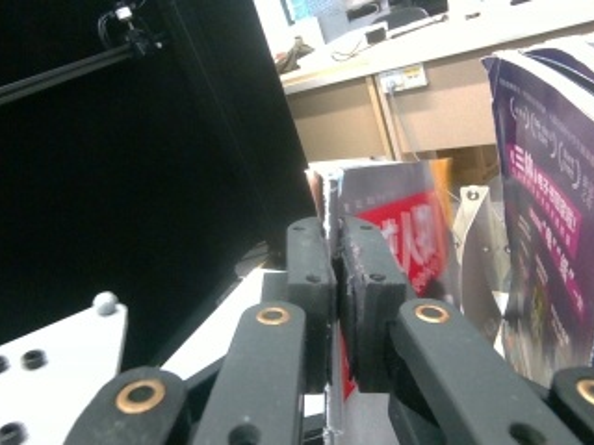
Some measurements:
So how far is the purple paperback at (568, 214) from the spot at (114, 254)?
roughly 1.32 m
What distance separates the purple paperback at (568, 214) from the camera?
The camera is 0.17 m from the purple paperback at (568, 214).
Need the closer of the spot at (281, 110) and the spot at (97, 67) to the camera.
Looks like the spot at (97, 67).
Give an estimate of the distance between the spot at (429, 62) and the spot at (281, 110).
That's roughly 0.55 m.
